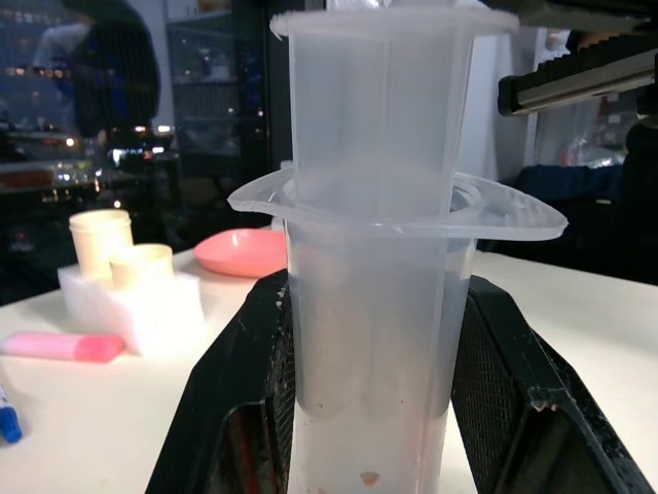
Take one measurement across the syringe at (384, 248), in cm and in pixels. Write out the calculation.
Real size ≈ 5.6 cm
Endpoints: (288, 268), (558, 213)
Size in pixels = √((558 − 288)² + (268 − 213)²) = 276 px
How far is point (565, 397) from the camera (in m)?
0.061
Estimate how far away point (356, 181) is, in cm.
6.9
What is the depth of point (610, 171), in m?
0.880
